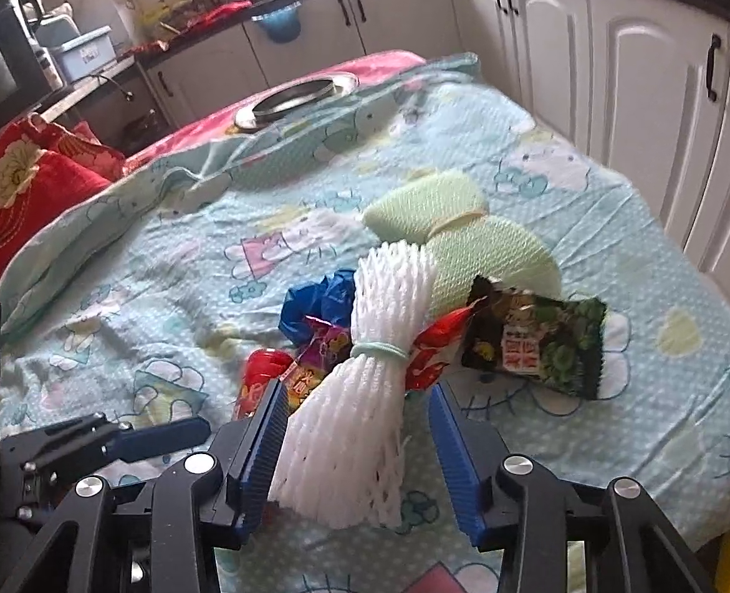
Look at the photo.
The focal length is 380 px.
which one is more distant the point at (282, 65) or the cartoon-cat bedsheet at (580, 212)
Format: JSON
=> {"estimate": "point at (282, 65)"}
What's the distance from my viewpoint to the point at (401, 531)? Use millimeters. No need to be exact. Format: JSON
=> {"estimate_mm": 148}
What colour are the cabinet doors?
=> The cabinet doors are white.
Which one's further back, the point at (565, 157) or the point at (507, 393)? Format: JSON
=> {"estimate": "point at (565, 157)"}
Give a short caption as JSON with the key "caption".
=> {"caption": "A gripper facing wrapped snacks and foam netting on a patterned cloth in a kitchen"}
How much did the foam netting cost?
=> I can't tell from the photo what the foam netting cost.
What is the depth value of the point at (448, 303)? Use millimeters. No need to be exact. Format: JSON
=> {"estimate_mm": 192}
